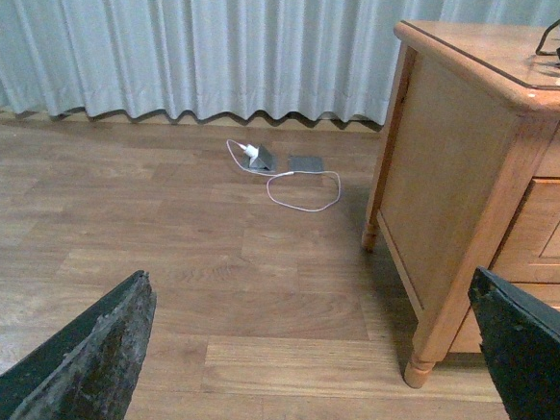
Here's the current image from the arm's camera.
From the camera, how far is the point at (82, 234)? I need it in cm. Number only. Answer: 99.2
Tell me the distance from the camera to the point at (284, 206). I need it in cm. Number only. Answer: 115.5
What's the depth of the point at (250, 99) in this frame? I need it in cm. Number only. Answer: 162.8
